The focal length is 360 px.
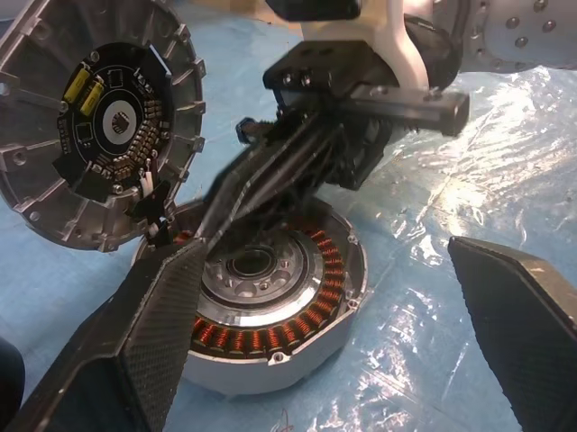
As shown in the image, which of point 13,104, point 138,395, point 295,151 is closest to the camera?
point 138,395

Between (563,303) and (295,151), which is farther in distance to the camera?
(295,151)

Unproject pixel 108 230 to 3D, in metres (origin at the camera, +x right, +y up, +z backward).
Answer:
(-0.066, -0.004, -0.130)

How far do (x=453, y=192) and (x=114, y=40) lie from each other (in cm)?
21.4

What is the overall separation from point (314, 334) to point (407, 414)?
0.048m

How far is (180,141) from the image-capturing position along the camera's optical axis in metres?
0.152

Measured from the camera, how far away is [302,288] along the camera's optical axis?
0.457 feet

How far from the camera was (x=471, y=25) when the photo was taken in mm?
168

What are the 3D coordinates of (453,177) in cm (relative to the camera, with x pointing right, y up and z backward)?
(11.6, 3.0, -25.2)

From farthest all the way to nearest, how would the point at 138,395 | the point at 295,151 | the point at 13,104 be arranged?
the point at 295,151 > the point at 13,104 > the point at 138,395

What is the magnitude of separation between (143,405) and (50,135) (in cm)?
8.2

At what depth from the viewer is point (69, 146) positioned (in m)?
0.110

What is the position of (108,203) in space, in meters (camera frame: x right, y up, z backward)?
(-0.066, 0.006, -0.128)

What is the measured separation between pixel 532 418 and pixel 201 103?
14.9 cm

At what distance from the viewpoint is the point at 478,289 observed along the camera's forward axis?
8.4 cm

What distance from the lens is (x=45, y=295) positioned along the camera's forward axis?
164 millimetres

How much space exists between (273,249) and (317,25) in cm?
9.4

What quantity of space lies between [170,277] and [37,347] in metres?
0.112

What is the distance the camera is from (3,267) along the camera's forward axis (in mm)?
174

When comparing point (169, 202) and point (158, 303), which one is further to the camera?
point (169, 202)

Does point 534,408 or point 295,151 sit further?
point 295,151

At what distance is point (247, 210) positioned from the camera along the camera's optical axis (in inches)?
4.77

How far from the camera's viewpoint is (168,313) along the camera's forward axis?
75 millimetres
